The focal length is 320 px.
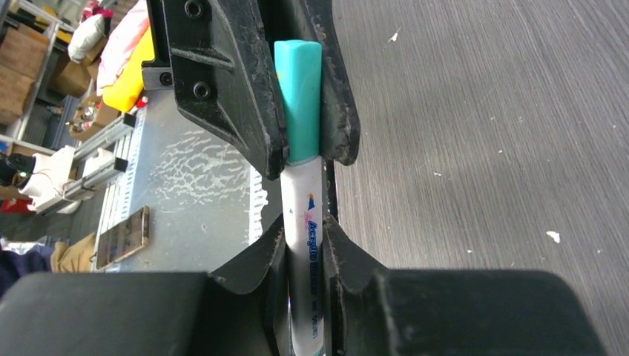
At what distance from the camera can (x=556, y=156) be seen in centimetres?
26.3

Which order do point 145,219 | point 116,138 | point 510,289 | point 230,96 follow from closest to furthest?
point 510,289
point 230,96
point 145,219
point 116,138

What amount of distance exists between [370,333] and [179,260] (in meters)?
0.519

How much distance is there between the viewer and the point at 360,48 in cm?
42.2

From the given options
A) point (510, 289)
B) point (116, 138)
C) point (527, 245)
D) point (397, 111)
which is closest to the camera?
point (510, 289)

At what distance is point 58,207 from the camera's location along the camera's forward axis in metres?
0.846

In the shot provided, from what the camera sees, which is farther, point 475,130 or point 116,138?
point 116,138

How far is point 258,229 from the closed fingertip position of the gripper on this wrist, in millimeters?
288

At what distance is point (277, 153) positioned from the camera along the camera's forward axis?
3.17 inches

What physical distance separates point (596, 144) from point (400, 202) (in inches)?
6.43

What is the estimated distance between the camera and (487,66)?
1.043 ft

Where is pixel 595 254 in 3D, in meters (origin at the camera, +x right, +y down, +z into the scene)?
(0.209, 0.053, 0.232)

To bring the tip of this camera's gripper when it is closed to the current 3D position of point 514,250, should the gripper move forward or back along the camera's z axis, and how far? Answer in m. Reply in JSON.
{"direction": "forward", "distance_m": 0.111}

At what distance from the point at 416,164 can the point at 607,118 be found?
15.2 cm

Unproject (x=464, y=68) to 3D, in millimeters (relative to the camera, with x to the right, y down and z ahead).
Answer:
(160, -118, 331)

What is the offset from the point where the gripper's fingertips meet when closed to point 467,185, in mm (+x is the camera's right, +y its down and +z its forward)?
(149, -14, 147)

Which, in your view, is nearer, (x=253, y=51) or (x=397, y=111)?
(x=253, y=51)

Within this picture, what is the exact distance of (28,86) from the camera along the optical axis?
3.108m

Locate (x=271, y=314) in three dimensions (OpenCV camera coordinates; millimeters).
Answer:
(-9, 30, 73)

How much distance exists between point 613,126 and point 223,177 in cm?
44.9

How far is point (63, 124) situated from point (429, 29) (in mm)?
4054

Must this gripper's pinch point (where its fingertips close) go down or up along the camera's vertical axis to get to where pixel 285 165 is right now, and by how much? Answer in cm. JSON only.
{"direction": "up", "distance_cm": 2.2}

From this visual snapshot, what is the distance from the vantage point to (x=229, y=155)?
0.507m

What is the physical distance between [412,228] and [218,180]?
0.313 metres

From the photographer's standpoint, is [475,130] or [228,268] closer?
[228,268]

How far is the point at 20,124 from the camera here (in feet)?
10.088

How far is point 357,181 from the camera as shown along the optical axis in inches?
14.38
